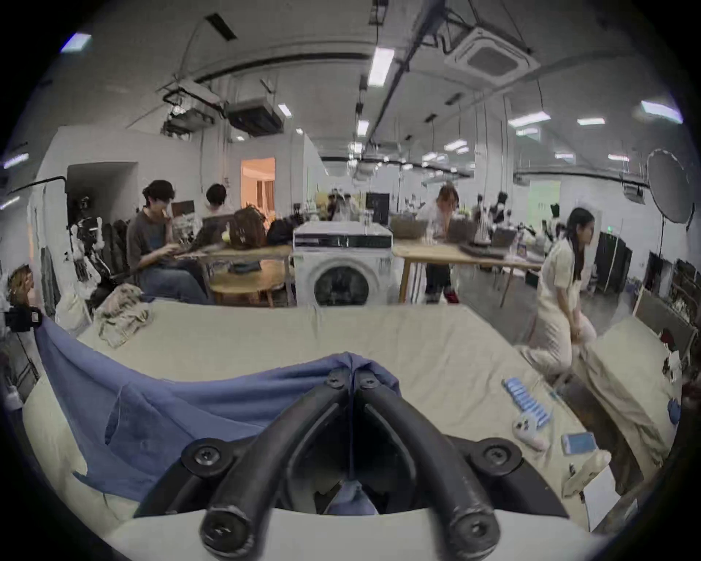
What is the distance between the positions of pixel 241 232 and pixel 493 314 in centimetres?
244.6

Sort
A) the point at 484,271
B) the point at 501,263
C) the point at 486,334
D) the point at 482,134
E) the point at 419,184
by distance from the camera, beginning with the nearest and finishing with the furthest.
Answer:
the point at 486,334 < the point at 501,263 < the point at 484,271 < the point at 482,134 < the point at 419,184

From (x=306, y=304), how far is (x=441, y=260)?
85.7 cm

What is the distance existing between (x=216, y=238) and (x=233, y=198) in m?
5.058

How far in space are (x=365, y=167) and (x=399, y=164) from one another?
1.300m

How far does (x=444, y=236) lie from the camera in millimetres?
1659

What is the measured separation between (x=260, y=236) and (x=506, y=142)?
7476 millimetres

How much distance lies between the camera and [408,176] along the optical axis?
6.997 meters

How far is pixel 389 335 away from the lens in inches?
27.77

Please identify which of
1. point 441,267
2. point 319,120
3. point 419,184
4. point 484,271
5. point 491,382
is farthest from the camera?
point 419,184

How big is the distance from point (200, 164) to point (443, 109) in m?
7.716

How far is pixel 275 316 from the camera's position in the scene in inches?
31.20

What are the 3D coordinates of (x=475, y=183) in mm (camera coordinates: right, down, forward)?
(3948, -3066, 5319)

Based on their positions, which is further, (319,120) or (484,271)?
(319,120)

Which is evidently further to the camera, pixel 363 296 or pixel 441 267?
pixel 441 267

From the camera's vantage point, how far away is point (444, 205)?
1706 mm

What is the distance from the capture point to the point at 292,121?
17.979ft

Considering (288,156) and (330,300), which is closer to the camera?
(330,300)

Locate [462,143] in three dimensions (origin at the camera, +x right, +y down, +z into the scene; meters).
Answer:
(3.890, -4.784, 5.514)

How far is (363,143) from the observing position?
646.4cm

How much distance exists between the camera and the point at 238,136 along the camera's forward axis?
451.0 cm

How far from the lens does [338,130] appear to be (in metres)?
6.109

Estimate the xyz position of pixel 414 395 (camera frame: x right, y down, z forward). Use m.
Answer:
(0.164, 0.291, 0.464)
